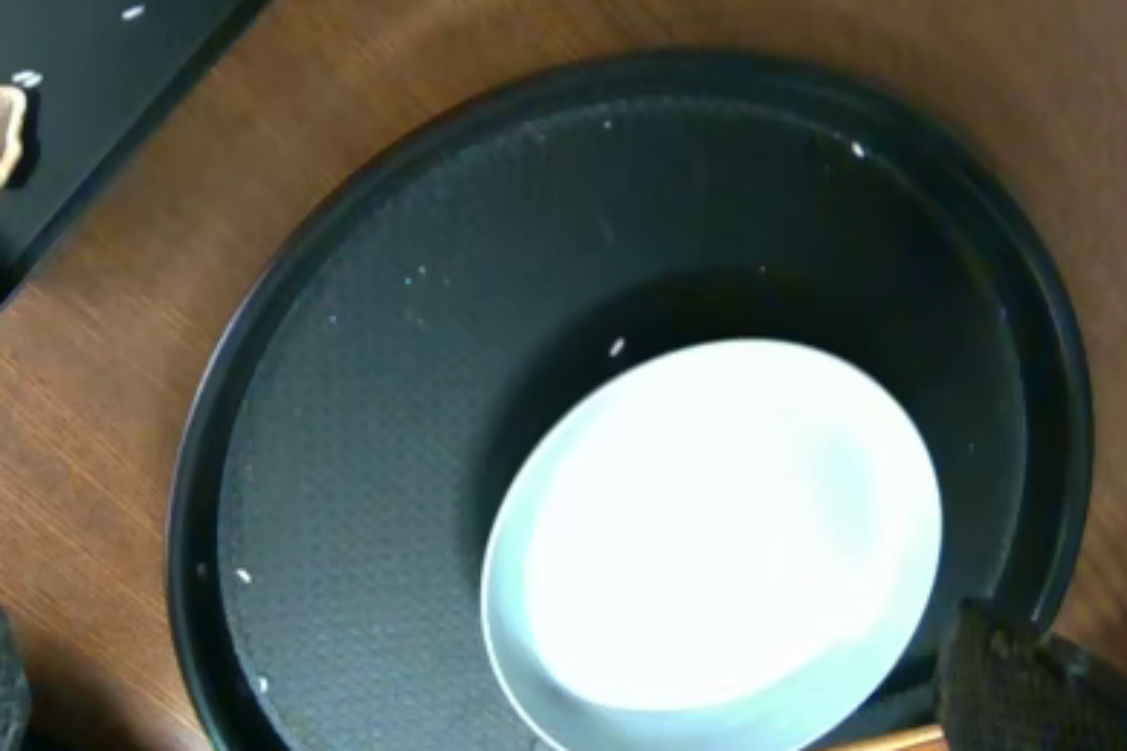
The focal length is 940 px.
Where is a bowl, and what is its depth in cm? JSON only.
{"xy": [708, 569], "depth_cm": 37.8}
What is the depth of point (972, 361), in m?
0.381
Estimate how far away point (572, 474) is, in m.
0.357
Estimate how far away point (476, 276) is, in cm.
33.5
